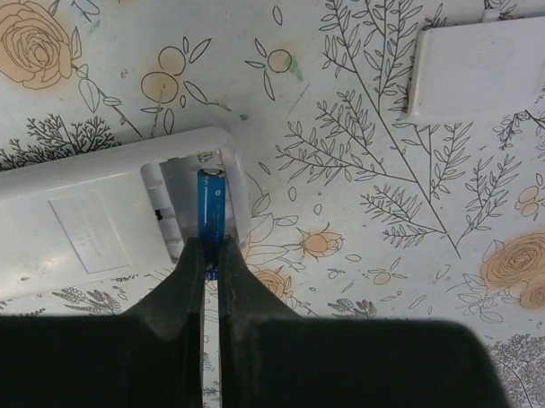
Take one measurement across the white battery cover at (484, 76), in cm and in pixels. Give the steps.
Actual span: about 3.7 cm
Edge pixels: (484, 17), (484, 120)
Apparent span = 120 - 17 = 103 px
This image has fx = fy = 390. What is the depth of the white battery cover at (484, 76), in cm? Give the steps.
Depth = focal length * actual span / apparent span = 390 * 3.7 / 103 = 14.0 cm
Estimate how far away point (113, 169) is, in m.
0.132
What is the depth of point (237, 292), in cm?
9.0
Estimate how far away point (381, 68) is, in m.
0.138
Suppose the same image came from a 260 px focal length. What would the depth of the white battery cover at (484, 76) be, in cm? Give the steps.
Depth = focal length * actual span / apparent span = 260 * 3.7 / 103 = 9.3 cm
